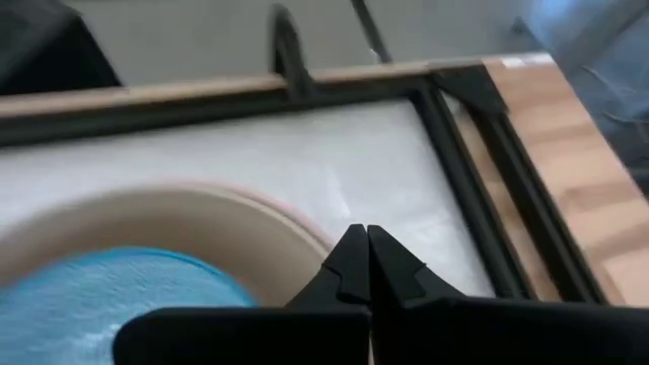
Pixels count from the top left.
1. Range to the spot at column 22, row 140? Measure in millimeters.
222
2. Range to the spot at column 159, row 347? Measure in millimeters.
35
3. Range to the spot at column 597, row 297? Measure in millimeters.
204
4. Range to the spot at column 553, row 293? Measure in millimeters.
216
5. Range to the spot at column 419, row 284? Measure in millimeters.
66
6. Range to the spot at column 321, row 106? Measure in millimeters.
253
